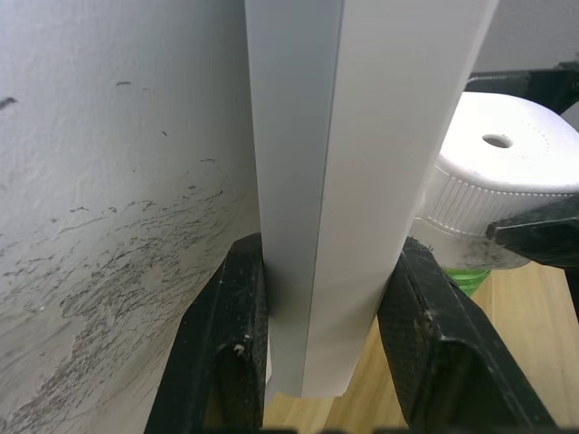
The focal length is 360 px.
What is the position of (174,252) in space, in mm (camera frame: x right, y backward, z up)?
(-35, -111, -12)

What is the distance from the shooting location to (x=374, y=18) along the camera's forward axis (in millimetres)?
47

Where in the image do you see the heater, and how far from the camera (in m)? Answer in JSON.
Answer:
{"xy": [507, 172], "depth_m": 0.095}

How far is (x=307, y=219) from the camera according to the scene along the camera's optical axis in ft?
0.210

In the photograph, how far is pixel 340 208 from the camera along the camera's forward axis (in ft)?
0.203

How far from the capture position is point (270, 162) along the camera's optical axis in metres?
0.060

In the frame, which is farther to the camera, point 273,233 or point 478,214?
point 478,214

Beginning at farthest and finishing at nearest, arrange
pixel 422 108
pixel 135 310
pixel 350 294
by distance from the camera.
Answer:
pixel 135 310 > pixel 350 294 > pixel 422 108

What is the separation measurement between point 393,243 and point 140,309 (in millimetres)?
82

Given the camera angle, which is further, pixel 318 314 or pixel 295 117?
pixel 318 314

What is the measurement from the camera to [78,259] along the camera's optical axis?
0.083 meters

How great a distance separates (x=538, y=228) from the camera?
9.2 centimetres

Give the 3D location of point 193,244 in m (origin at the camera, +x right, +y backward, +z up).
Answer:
(-0.031, -0.117, -0.010)

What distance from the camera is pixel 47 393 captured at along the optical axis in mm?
92

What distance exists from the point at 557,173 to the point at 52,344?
0.136 meters

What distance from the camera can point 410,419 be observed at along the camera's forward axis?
0.222ft

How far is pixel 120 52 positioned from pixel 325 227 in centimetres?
5.4
